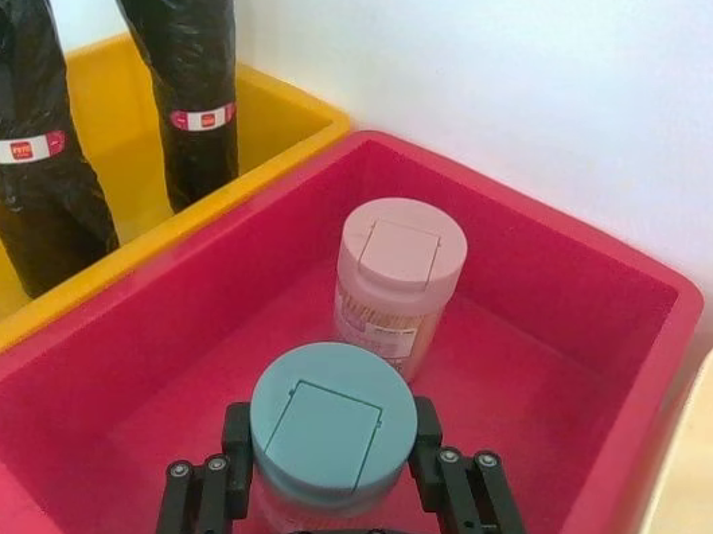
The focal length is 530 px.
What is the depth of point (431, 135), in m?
0.276
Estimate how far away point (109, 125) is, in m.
0.365
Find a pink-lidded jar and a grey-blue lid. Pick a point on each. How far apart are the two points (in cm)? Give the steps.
Pink-lidded jar: pixel (401, 269), depth ≈ 19.8 cm
Grey-blue lid: pixel (328, 423), depth ≈ 15.1 cm
Offset in the image plane ≈ 5.5 cm
Depth offset = 19.8 - 15.1 = 4.7 cm
Straight-line distance = sqrt(offset in the image plane^2 + depth offset^2) = sqrt(5.5^2 + 4.7^2) = 7.2 cm
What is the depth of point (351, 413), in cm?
15.2
